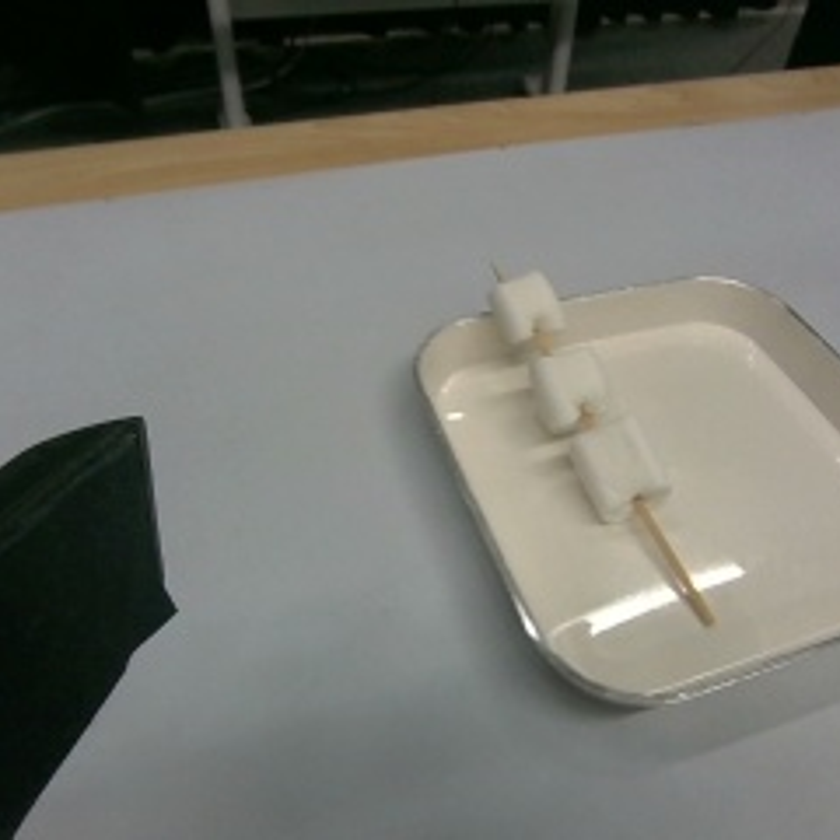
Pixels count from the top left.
**Question:** Am I right that the white marshmallow at pixel (610, 456) is wider than 5 centimeters?
**Answer:** No

**Question:** What's the camera's distance to the shallow white tray?
**Answer:** About 26.7 centimeters

**Question:** the depth at the white marshmallow at pixel (610, 456)?
**Answer:** About 24.2 centimeters

